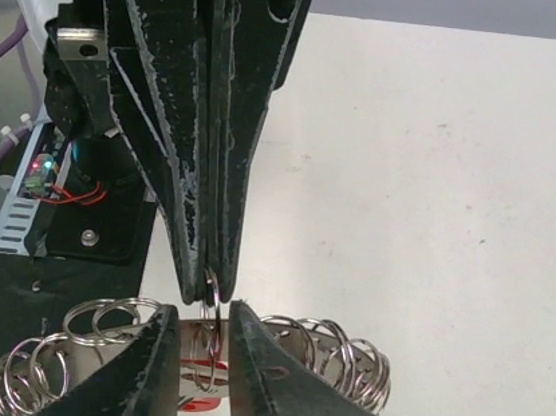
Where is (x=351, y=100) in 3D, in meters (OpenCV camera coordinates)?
(0.070, -0.104, 0.589)

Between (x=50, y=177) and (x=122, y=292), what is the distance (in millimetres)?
134

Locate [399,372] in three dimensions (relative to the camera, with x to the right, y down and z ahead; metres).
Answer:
(0.085, 0.118, 0.417)

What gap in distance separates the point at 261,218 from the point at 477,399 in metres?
0.210

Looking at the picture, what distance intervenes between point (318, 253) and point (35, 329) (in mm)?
225

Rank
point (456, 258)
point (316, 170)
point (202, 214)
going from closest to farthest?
1. point (202, 214)
2. point (456, 258)
3. point (316, 170)

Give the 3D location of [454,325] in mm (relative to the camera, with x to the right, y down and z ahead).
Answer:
(131, 89, 447)

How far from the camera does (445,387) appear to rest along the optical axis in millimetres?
414

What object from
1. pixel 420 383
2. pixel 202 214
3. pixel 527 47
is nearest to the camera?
pixel 202 214

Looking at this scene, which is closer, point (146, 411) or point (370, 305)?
point (146, 411)

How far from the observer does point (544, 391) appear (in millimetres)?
423

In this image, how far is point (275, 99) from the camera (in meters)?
0.576

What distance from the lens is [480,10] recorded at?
737mm

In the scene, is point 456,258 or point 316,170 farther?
point 316,170

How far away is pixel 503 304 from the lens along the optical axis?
46.4cm

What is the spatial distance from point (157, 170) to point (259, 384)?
3.77 inches

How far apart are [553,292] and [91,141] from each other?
0.382 metres

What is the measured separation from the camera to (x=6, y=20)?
1.989ft

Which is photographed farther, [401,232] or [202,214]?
[401,232]

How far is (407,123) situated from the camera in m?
0.578

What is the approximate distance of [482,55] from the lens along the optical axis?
2.160 ft

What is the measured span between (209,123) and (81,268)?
32.4 cm

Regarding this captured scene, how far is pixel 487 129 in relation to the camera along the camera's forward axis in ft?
1.923
